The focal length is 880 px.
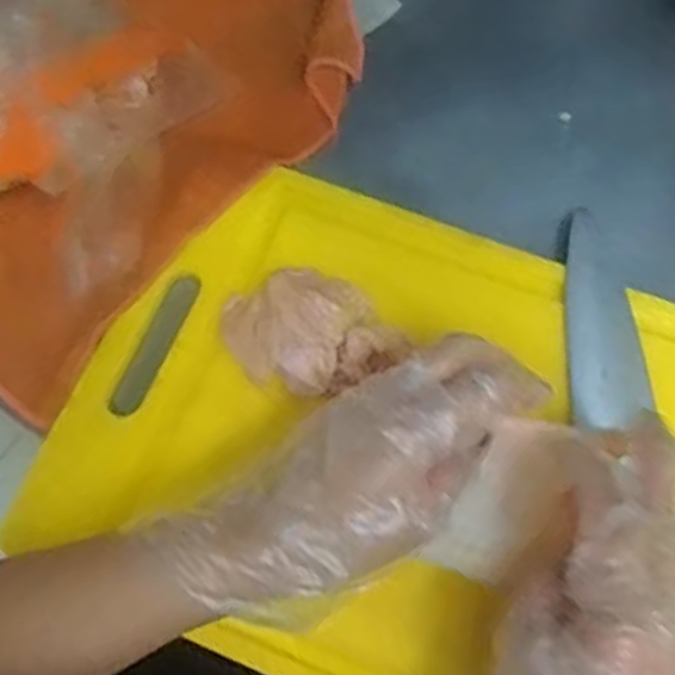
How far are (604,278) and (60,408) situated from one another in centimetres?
29.7

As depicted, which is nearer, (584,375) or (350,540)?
(350,540)

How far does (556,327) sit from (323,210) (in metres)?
0.143

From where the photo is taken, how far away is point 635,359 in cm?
46.3

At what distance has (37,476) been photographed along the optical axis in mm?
446

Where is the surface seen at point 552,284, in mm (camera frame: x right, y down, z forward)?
(118, -30, 481)

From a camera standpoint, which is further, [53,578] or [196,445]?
[196,445]

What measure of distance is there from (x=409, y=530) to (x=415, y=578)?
62mm

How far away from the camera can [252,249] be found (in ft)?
1.600

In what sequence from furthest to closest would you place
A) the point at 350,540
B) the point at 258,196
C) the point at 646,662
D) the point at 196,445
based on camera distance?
the point at 258,196, the point at 196,445, the point at 350,540, the point at 646,662

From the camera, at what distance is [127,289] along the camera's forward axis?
483mm

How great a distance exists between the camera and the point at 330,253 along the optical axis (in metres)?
0.484

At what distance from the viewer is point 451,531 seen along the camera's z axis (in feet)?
1.339

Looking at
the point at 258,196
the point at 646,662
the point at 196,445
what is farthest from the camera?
the point at 258,196

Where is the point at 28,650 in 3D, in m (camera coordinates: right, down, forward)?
(-0.113, 0.113, 0.337)

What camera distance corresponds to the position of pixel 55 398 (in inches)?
18.22

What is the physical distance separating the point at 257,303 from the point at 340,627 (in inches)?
6.41

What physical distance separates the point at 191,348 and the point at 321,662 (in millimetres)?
165

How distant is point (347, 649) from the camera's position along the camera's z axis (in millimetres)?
414

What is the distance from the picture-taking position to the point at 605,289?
0.477 m

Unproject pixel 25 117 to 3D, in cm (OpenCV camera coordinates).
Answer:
(-15.1, -10.7, 41.8)

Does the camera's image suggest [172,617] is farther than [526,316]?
No

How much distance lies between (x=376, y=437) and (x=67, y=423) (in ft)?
0.580
